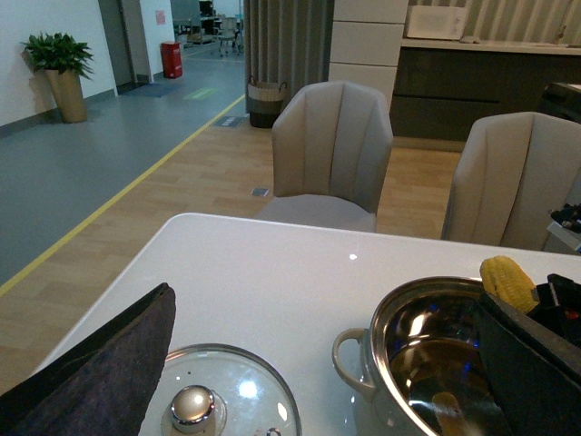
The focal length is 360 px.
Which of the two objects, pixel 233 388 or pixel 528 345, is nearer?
pixel 528 345

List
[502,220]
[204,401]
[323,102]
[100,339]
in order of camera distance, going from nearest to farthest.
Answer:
[100,339] < [204,401] < [502,220] < [323,102]

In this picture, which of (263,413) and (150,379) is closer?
(150,379)

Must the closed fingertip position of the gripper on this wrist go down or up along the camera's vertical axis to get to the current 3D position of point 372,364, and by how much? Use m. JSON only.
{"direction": "down", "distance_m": 0.114}

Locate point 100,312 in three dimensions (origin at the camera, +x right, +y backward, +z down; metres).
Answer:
(-0.303, -0.575, 0.142)

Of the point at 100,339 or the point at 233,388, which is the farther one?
the point at 233,388

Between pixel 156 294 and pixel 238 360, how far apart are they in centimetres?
43.8

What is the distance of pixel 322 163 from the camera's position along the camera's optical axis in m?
1.49

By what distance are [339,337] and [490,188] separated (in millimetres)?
963

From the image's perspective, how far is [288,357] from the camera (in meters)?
0.51

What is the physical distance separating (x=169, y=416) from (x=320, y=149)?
1219 millimetres

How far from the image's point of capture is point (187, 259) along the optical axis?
70.9 cm

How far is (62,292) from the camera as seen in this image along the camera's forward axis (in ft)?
5.50

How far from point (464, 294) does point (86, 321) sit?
1.778ft

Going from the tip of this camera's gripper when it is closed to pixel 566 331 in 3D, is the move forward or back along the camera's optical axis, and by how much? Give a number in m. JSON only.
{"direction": "forward", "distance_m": 0.191}

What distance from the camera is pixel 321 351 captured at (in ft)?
1.70

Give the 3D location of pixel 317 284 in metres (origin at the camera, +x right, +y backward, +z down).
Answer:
(0.049, -0.653, 0.111)

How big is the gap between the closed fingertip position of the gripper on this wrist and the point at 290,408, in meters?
0.39

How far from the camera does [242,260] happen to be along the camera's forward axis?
0.71 metres

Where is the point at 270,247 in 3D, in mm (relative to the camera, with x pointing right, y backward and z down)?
(-39, -748, 50)

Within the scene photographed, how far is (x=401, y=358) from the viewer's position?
429mm

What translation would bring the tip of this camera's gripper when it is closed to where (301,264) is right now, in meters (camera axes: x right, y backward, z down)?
(0.014, -0.601, 0.059)

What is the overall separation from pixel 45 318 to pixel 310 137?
4.469 feet

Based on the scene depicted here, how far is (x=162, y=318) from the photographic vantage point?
91 mm

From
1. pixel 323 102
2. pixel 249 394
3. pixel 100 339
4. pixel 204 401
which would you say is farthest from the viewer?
pixel 323 102

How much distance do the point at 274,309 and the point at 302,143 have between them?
987 mm

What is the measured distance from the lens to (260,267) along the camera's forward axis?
2.270 ft
